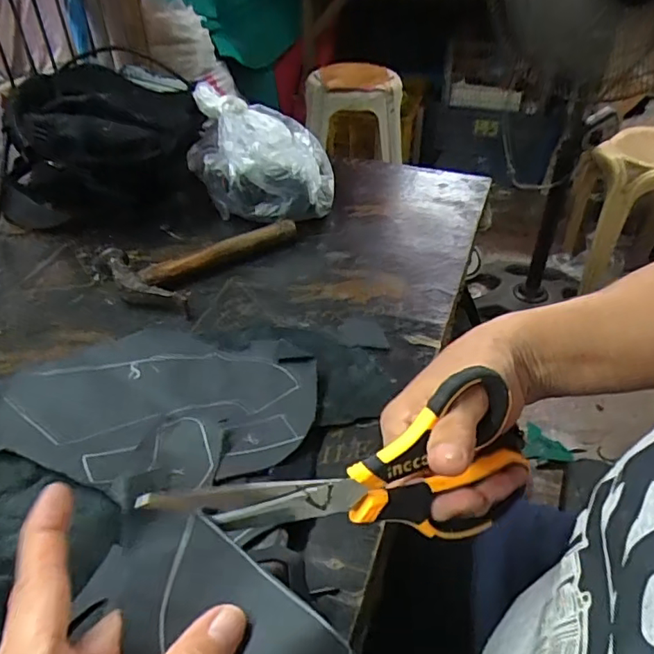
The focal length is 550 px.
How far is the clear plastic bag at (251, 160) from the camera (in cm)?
63.1
